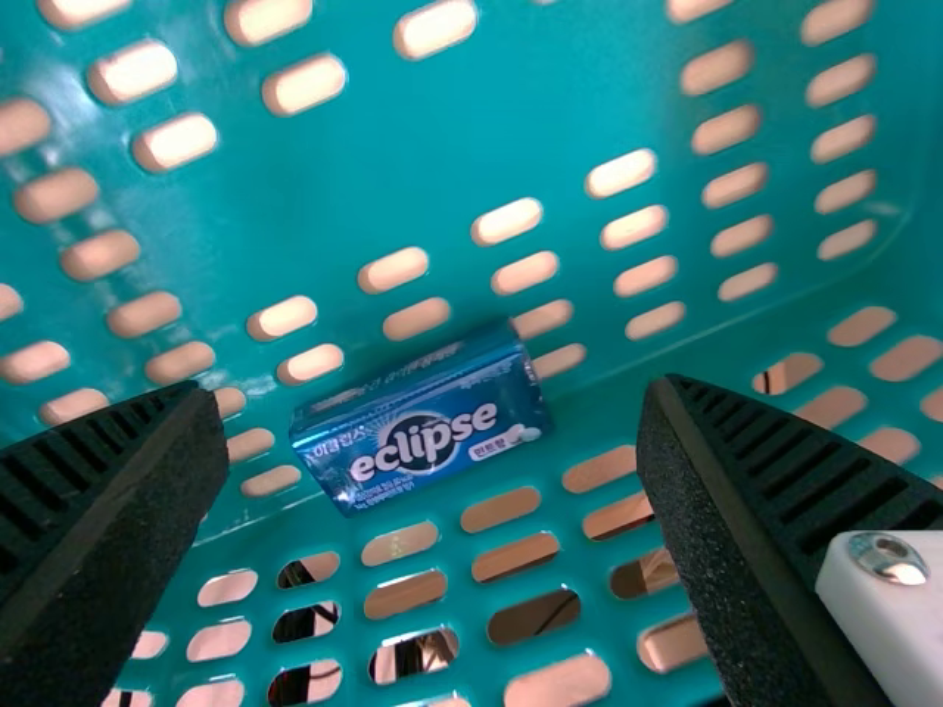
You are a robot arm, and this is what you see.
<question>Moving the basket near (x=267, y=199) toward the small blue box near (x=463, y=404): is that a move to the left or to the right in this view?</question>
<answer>right</answer>
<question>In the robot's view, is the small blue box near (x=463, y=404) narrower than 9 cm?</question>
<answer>yes</answer>
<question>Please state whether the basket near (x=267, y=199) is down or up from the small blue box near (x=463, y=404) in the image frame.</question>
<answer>up</answer>
